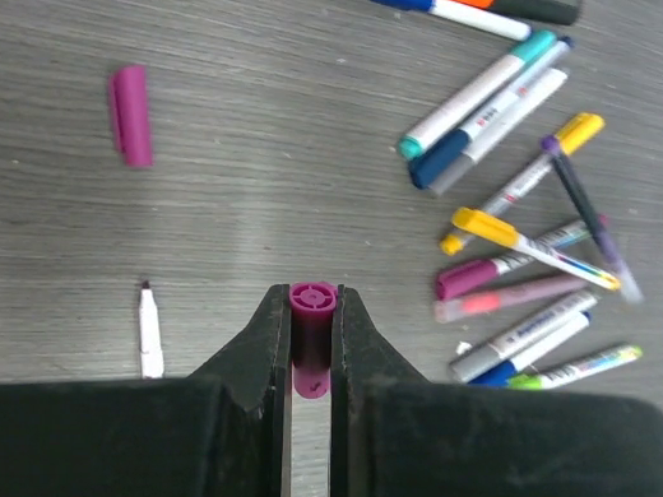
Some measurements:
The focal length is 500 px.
Depth comparison of the surface at x=335, y=72 and the surface at x=420, y=408: the farther is the surface at x=335, y=72.
The nearer to the camera, of the surface at x=207, y=5 and the surface at x=449, y=143, is the surface at x=207, y=5.
The camera depth at the surface at x=29, y=19 is 0.195 meters.
From the look of it, the surface at x=126, y=148 is 0.210 meters from the camera.
Along the camera's viewing axis, the surface at x=196, y=43 is 0.224 meters out.
